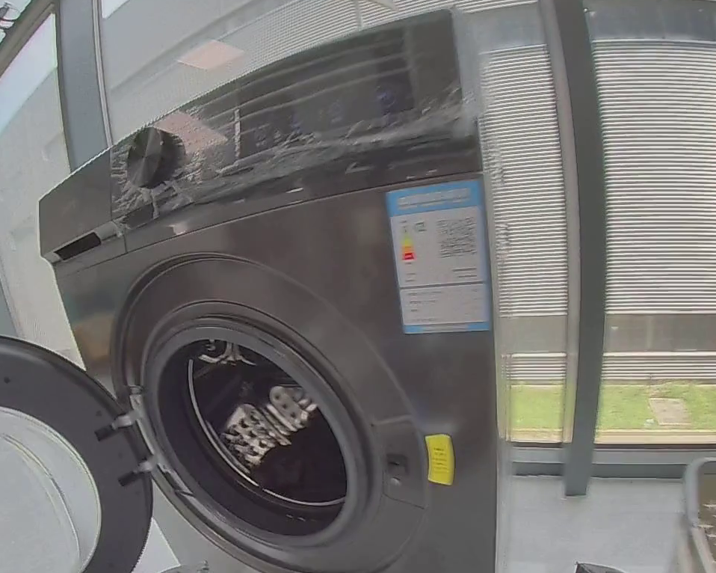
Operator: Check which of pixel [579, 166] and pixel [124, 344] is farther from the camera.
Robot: pixel [579, 166]
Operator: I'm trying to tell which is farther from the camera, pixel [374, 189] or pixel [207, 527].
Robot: pixel [207, 527]
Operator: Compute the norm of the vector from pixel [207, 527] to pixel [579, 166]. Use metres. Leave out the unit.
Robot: 0.903
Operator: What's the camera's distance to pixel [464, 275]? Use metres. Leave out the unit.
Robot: 0.281
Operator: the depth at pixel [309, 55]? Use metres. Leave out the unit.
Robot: 0.296
